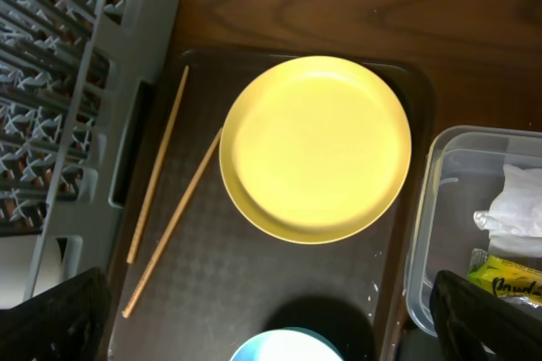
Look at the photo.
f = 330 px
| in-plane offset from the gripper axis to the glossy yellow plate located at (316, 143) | 5.0 centimeters right / 3.5 centimeters down |
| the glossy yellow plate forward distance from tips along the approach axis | 24.9 centimeters |
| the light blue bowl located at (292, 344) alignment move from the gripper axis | 2.4 centimeters right / 19.4 centimeters down |
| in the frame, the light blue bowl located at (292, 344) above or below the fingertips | below |
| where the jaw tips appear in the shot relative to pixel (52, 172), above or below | below |
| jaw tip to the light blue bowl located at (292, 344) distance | 24.0 centimeters |
